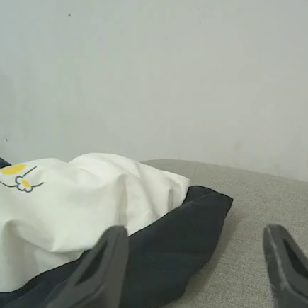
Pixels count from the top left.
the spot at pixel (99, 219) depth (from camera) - 31.6cm
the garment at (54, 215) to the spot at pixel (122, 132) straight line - 51.5cm
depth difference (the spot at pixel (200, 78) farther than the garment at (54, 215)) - 34.6cm
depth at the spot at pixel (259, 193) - 44.1cm
